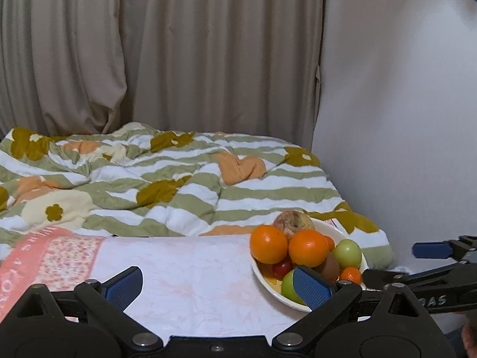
How broad is the mandarin at (268, 241)? [mm] Format: JSON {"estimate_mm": 54}
If I'm looking through this camera, how far away is the mandarin at (268, 241)? [mm] Format: JSON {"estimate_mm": 335}
